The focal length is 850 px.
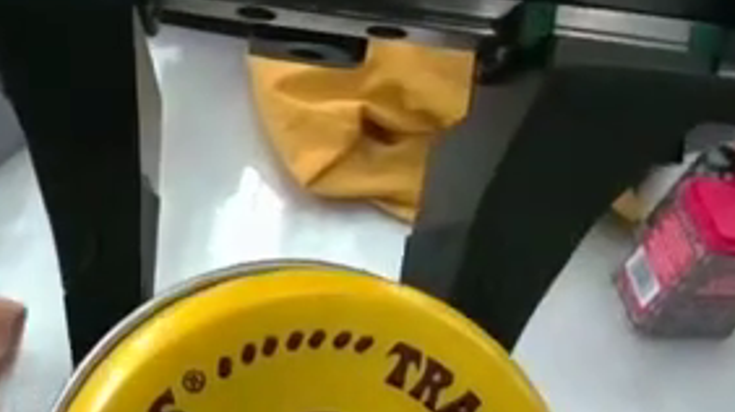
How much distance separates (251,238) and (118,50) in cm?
38.2

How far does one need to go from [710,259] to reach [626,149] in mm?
374

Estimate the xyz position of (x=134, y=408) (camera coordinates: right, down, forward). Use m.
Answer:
(-0.018, 0.016, 0.063)

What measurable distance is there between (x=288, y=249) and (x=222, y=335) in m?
0.421

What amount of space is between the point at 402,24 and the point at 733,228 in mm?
381

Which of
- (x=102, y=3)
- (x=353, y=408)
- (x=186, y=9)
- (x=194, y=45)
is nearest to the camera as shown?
(x=353, y=408)

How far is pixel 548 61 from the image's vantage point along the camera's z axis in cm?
11.5

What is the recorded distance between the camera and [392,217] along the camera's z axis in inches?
20.63

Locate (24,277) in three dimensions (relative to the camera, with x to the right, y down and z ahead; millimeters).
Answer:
(-182, 37, 426)

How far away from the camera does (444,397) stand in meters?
0.071

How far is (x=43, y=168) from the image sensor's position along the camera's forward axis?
0.112 metres

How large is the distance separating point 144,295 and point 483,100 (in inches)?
2.34

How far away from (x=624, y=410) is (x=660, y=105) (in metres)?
0.390

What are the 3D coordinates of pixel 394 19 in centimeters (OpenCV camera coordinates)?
(0.3, -2.6, 12.9)

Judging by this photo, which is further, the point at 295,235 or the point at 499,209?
the point at 295,235

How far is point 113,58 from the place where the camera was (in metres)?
0.106

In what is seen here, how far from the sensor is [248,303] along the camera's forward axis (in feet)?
0.221

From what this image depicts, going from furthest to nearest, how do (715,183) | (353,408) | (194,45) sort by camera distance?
1. (194,45)
2. (715,183)
3. (353,408)

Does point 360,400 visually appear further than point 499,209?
No

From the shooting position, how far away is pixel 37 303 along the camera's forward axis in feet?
1.368

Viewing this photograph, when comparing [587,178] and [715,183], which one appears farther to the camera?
[715,183]

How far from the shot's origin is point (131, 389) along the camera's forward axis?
0.064m

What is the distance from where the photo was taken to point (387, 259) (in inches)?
19.73
